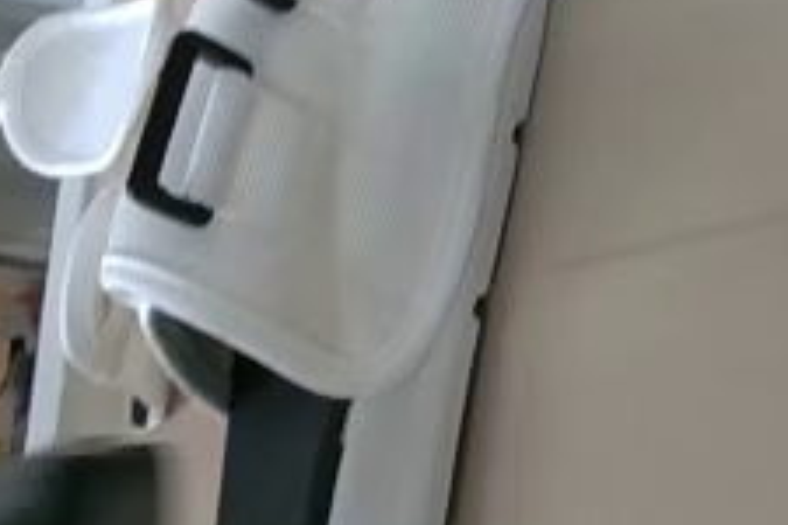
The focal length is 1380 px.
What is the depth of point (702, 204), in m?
0.220
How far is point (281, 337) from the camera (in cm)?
24.7
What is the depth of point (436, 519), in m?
0.266
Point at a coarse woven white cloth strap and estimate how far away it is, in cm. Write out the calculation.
Location: (327, 127)
Edge pixels: (171, 48), (499, 148)
Apparent span = √((499 − 171)² + (148 − 48)²) = 343 px
Physical span ≈ 6.6 cm
Distance = focal length × physical span ÷ apparent span = 1380 × 6.6 ÷ 343 = 26.6 cm
